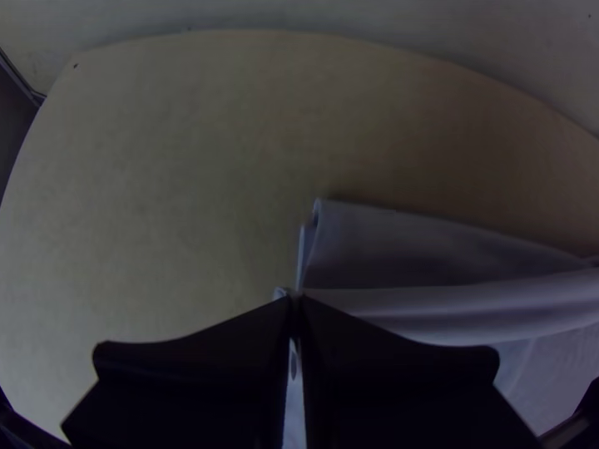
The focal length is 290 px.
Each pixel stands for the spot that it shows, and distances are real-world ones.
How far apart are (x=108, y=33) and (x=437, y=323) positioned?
0.422 metres

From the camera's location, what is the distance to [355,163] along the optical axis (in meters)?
0.189

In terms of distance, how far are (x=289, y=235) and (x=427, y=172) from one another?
0.110m

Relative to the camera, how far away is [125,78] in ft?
0.680

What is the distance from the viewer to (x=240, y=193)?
0.177 metres

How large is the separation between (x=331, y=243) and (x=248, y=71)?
0.158 metres

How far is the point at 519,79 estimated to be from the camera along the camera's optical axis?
24.3cm

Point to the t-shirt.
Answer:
(448, 307)

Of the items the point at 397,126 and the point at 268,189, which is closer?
the point at 268,189

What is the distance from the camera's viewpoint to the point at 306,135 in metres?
0.193

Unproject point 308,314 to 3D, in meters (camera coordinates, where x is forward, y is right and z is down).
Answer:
(0.076, 0.002, 0.025)

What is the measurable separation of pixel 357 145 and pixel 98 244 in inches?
7.59

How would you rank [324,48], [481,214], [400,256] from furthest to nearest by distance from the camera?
[324,48], [481,214], [400,256]

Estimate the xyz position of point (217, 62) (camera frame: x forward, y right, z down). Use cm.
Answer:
(21.4, -7.0, -14.1)

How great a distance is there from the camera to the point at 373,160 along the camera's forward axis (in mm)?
190

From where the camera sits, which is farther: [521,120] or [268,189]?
[521,120]

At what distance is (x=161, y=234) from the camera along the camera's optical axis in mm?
167

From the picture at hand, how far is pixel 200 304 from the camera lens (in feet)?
0.511
